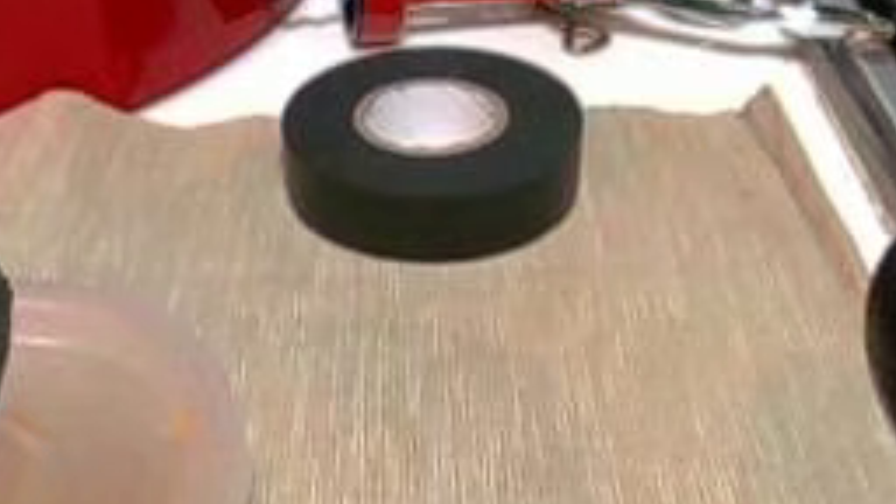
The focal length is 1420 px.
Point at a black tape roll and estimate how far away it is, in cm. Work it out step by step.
Location: (418, 152)
Edge pixels: (285, 155), (579, 155)
Size in pixels = 579 - 285 = 294 px
True size ≈ 6.8 cm
Depth = focal length × true size / size in pixels = 1420 × 6.8 / 294 = 32.8 cm
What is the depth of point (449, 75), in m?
0.36
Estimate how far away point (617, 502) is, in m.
0.24
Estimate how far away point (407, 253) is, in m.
0.31
